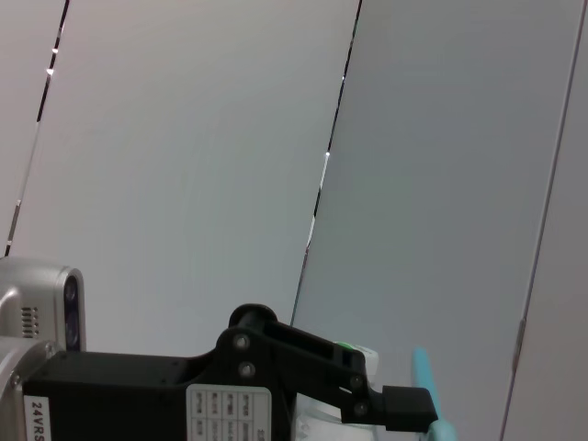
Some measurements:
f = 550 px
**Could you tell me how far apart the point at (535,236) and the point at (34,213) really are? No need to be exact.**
That's roughly 56 cm.

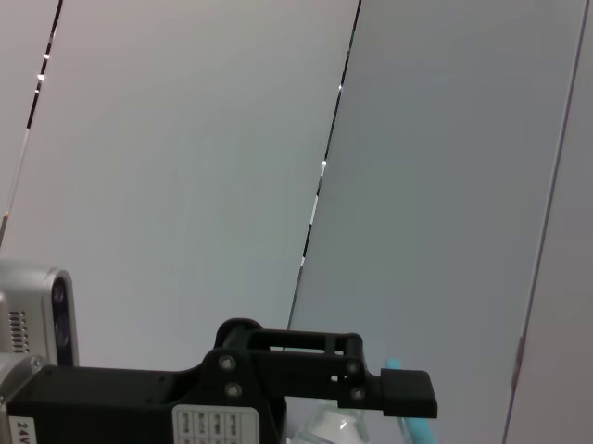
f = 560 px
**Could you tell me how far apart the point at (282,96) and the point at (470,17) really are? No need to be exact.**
That's roughly 27 cm.

